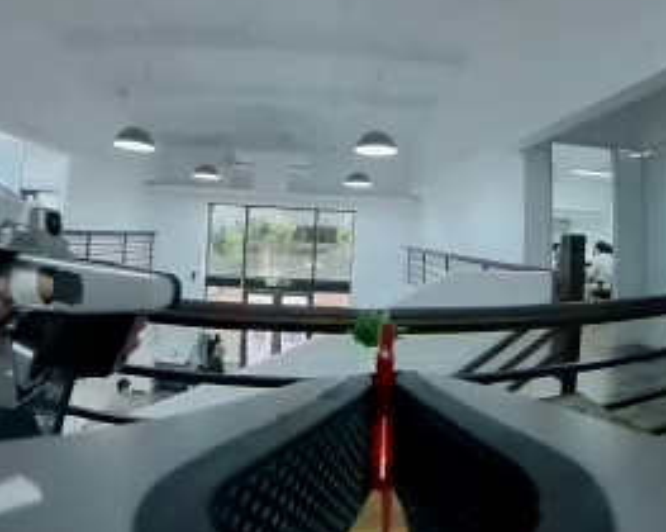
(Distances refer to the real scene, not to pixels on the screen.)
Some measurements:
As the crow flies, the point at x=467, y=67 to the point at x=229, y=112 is 3.69 m.
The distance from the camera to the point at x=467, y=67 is 4.28 m.
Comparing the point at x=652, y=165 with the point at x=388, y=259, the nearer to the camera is the point at x=652, y=165.
